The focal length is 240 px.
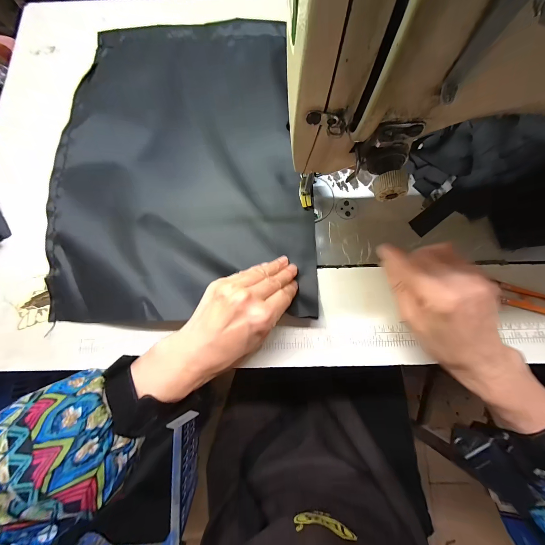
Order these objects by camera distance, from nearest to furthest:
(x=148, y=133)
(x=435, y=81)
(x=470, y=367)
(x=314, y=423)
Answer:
(x=435, y=81), (x=470, y=367), (x=148, y=133), (x=314, y=423)

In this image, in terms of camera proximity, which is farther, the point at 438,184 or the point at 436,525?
the point at 436,525

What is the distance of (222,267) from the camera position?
10.49 inches

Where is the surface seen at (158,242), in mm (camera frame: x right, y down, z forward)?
(-130, -35, 271)

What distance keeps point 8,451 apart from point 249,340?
0.182 m

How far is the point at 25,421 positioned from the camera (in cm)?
17.4

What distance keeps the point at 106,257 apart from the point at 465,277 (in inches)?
13.76

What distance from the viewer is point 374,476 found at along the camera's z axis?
354mm

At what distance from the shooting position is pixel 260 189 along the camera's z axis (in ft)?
0.977

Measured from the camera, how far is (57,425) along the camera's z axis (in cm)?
17.4

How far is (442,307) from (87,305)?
1.158 feet

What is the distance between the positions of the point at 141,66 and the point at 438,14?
0.401 meters

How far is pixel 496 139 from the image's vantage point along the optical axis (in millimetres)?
283

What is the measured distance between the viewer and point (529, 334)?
0.856ft

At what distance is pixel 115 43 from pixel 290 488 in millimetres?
690

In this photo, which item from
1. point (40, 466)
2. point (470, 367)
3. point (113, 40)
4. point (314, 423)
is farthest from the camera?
point (314, 423)

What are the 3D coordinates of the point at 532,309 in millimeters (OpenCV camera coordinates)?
(291, 42, 265)

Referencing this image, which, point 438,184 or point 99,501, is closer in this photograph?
point 99,501

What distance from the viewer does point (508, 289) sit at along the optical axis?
0.880ft

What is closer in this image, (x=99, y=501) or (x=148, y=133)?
(x=99, y=501)

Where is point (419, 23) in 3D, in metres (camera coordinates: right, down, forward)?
(0.055, -0.093, 0.088)

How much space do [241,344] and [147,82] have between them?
37.8 cm

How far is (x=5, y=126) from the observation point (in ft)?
1.075
